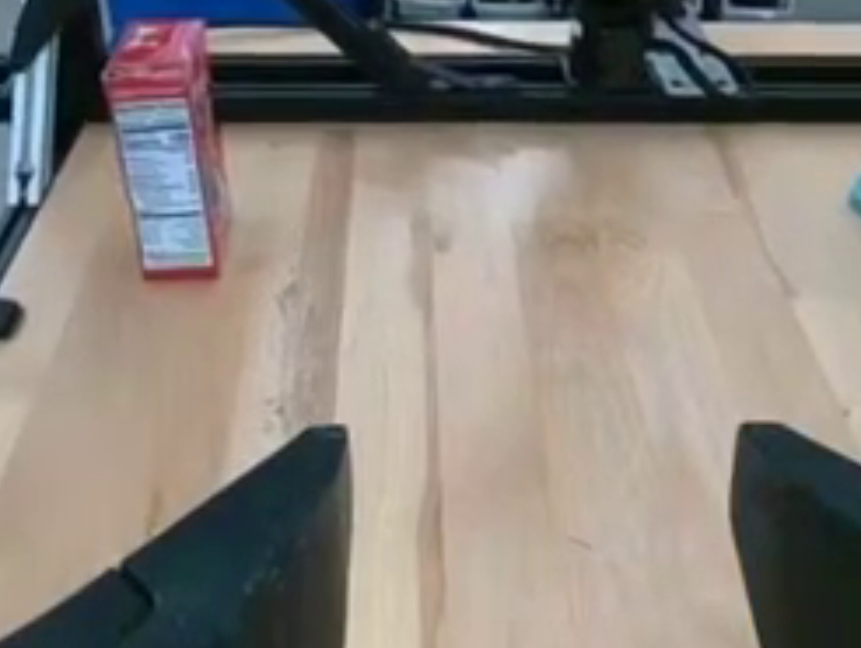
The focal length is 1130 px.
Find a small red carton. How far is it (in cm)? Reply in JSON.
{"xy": [162, 148], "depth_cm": 56.3}
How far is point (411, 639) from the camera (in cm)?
41.5
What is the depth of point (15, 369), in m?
0.544
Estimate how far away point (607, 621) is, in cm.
42.2
